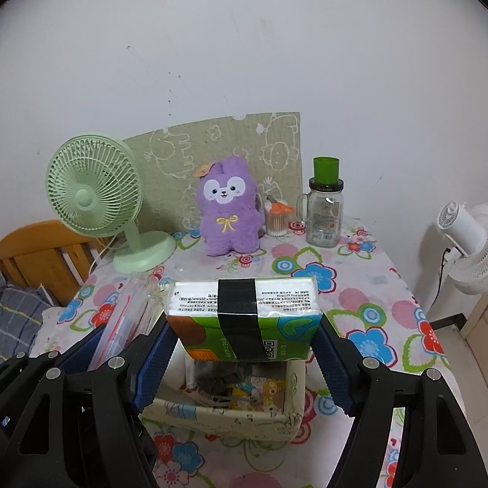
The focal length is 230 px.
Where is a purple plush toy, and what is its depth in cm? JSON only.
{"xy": [231, 221], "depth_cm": 47.2}
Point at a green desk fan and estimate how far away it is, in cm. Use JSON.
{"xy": [93, 175], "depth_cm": 32.3}
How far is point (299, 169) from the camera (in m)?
0.530
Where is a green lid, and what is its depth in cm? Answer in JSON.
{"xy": [325, 165], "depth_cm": 39.3}
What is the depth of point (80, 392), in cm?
5.8
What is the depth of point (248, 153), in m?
0.515
